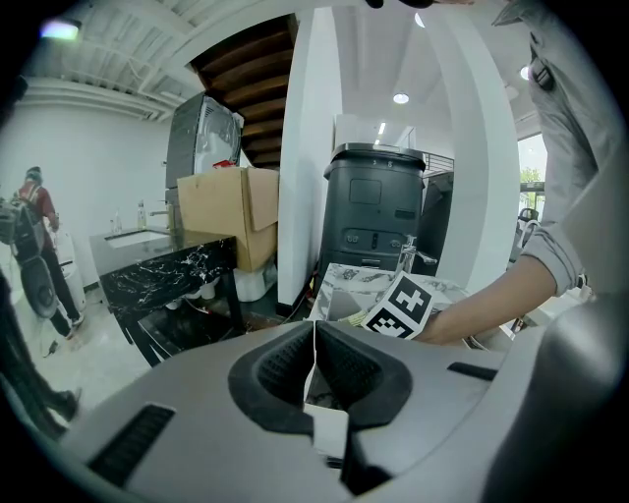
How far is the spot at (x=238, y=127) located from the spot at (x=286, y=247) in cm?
about 152.3cm
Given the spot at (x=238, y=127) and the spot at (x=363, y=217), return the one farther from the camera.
the spot at (x=238, y=127)
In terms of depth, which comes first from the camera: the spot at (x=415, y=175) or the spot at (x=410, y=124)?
the spot at (x=415, y=175)
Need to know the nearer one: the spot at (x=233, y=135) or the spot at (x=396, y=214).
the spot at (x=396, y=214)
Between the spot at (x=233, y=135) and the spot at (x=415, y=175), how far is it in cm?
about 166.7cm
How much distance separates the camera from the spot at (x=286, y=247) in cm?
about 81.1cm
